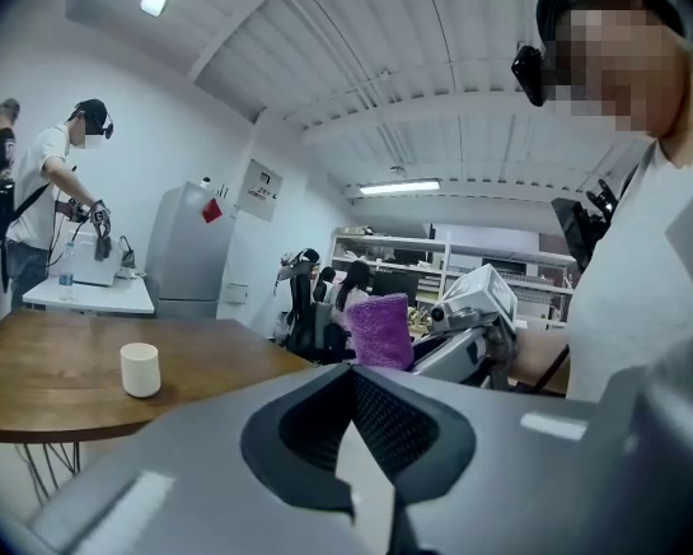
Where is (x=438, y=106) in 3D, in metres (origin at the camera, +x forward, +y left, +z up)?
(1.363, -0.893, 1.656)

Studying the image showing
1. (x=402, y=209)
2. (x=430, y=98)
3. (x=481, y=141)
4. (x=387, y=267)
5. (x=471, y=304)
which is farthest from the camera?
(x=402, y=209)

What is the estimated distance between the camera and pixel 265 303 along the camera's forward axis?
2.370 metres

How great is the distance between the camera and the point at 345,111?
6.057 ft

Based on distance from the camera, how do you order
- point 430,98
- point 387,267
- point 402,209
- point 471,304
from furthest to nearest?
point 402,209, point 387,267, point 430,98, point 471,304

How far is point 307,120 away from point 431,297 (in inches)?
117.53

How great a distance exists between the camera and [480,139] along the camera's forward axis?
1771 millimetres

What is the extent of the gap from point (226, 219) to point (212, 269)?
43.7cm

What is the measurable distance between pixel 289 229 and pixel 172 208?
1552 millimetres

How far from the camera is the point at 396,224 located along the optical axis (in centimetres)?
381.8

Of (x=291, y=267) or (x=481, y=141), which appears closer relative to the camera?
(x=291, y=267)

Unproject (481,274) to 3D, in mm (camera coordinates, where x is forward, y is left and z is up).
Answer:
(209, -167, 3)

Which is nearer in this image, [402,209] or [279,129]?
[279,129]

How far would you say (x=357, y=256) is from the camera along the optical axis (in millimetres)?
3684

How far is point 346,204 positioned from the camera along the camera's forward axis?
12.692ft

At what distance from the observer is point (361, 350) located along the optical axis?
0.465ft

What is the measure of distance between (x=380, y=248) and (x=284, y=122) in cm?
262.3

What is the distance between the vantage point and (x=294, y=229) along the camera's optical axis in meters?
2.629

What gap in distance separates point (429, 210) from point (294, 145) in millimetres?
2602

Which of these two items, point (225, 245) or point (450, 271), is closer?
point (225, 245)

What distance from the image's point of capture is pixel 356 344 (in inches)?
5.64

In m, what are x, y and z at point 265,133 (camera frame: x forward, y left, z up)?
(1.895, 1.002, 1.763)

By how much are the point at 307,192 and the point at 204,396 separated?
2914 millimetres
